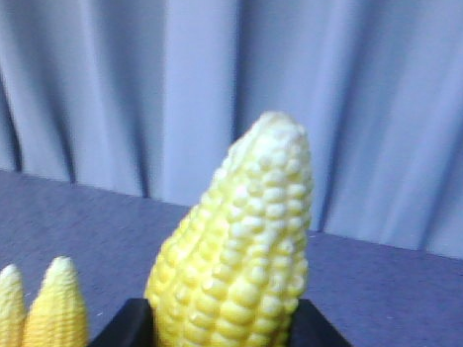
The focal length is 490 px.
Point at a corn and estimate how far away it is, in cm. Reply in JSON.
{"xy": [226, 285], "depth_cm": 9.9}
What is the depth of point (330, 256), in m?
0.632
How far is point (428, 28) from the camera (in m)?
0.475
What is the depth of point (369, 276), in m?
0.607
